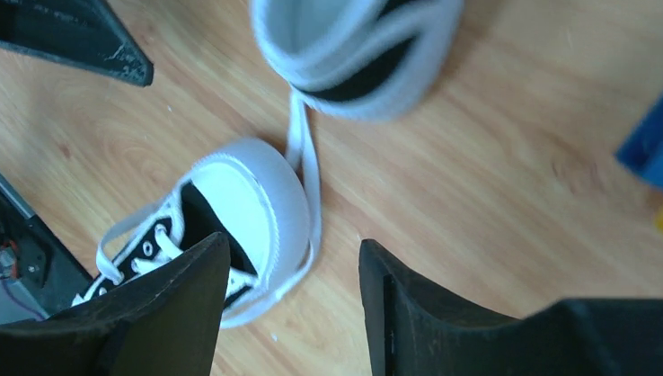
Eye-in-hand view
The spot at (119, 362) is at a depth of 59 millimetres.
Between the spot at (74, 264) and the spot at (386, 146), the nearer to the camera turns out to be the spot at (386, 146).
Between the spot at (379, 359) and the spot at (304, 120), the one more in the foreground is the spot at (379, 359).
The depth of the spot at (614, 198) is 181 millimetres.
